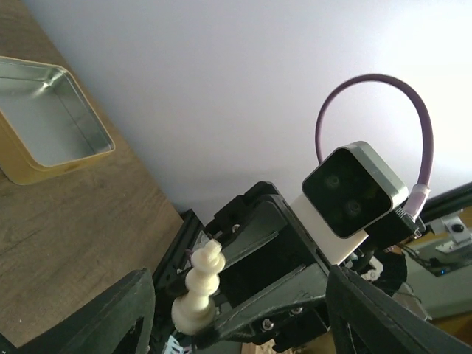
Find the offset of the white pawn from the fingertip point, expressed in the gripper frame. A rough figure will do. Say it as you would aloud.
one inch to the left, one inch down, one inch forward

